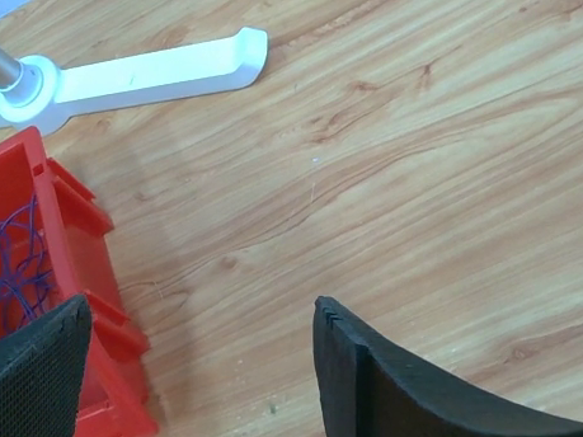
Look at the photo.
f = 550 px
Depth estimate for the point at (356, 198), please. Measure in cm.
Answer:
32.5
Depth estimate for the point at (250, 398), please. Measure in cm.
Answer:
28.8
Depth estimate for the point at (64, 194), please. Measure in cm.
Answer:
29.8
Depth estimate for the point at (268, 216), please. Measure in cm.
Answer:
33.3
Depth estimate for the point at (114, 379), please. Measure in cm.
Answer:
24.7
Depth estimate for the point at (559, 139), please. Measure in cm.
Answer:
31.4
